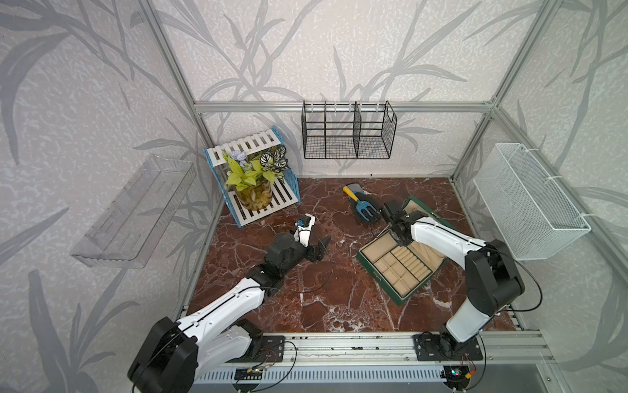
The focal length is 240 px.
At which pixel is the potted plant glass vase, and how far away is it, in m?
(252, 177), 0.881 m
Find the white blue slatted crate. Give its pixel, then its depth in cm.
(285, 192), 114.3 cm
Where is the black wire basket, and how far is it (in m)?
(330, 130), 1.078 m
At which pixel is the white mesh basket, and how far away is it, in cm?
(535, 219), 64.6 cm
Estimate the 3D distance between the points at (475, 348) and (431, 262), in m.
0.278
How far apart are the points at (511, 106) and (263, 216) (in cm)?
107.6
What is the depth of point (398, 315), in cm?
81.8
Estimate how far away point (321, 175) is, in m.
1.272
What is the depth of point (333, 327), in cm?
79.2
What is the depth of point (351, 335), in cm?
78.2
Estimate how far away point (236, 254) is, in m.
0.956
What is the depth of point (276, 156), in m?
0.928
